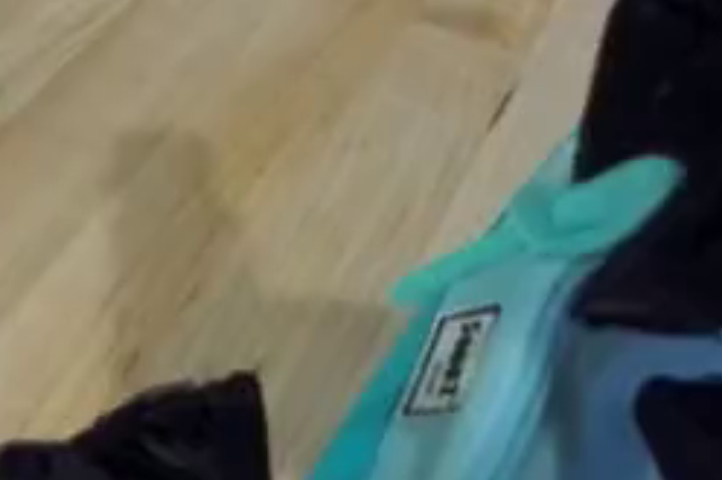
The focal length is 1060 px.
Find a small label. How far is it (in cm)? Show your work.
Pixel: (458, 341)
Opposite edges: (429, 414), (471, 309)
Size in pixels = √((471 - 429)² + (414 - 309)²) = 113 px
Physical size ≈ 2.4 cm
Distance = focal length · physical size / size in pixels = 1060 · 2.4 / 113 = 22.5 cm
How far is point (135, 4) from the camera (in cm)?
38.7
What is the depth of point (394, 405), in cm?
23.9
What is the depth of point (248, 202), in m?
0.328
